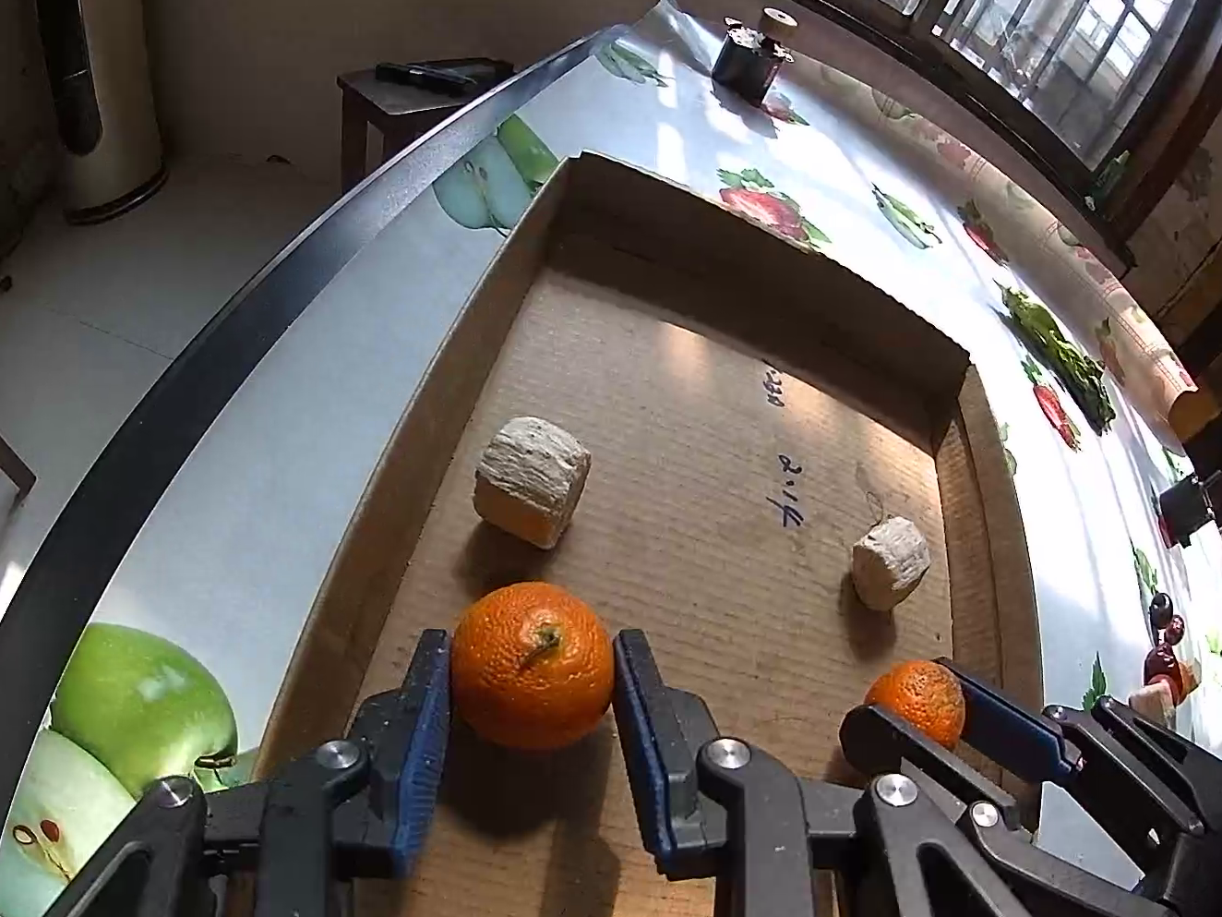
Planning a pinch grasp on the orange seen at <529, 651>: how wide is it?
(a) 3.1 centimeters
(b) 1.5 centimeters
a
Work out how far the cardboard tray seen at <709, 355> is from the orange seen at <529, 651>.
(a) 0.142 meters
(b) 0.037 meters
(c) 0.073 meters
a
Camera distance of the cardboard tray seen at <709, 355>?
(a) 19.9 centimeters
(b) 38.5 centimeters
a
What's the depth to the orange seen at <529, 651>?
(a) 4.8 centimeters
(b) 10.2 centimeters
b
